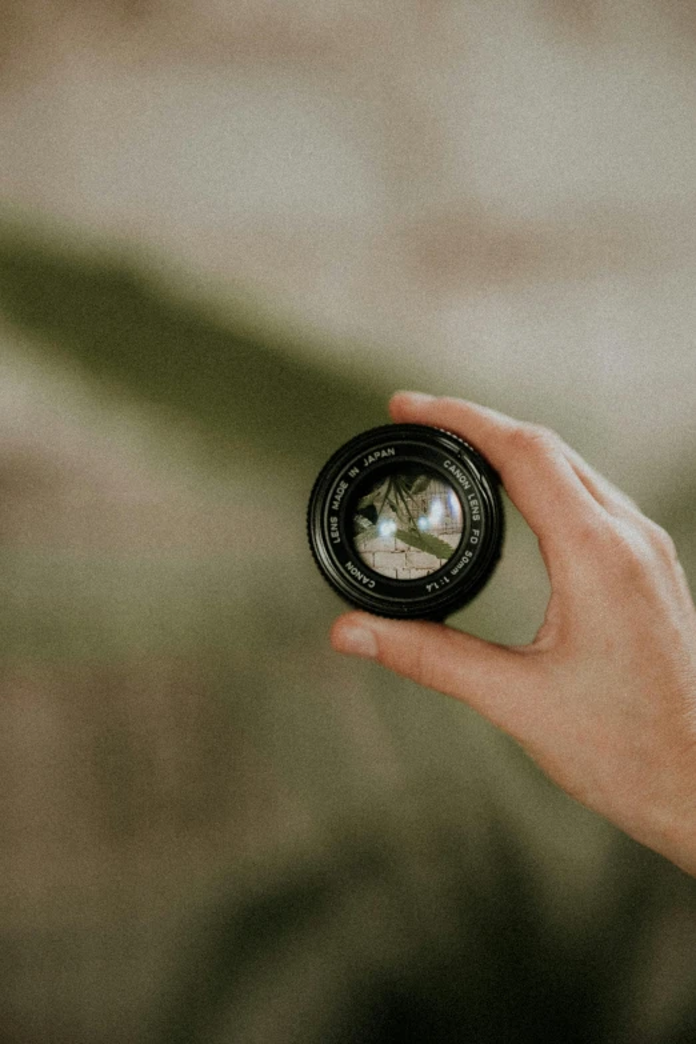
### Need depth of the lens front glass element from the camera.
Options: 344 millimeters | 486 millimeters
344 millimeters

### Give your best guess for how wide the lens front glass element is.
Options: 37 millimeters | 18 millimeters
37 millimeters

### What's the camera depth reading for the camera lens?
Options: 238 millimeters | 344 millimeters | 113 millimeters | 164 millimeters
344 millimeters

